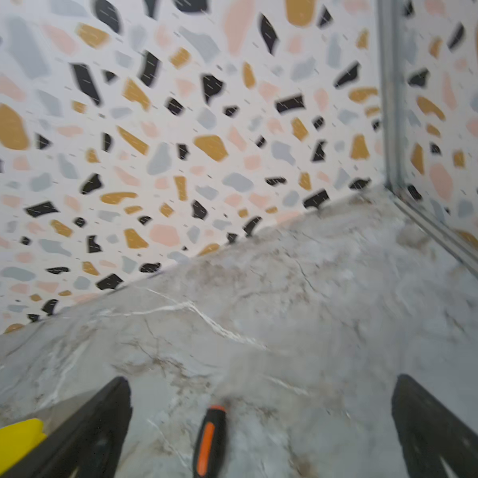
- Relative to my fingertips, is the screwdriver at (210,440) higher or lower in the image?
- lower
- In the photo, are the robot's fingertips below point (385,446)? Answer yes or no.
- no
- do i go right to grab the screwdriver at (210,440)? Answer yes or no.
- no
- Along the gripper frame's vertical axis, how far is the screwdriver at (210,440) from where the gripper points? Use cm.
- 21.2 cm down
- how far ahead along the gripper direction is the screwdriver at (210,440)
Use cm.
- 9.6 cm
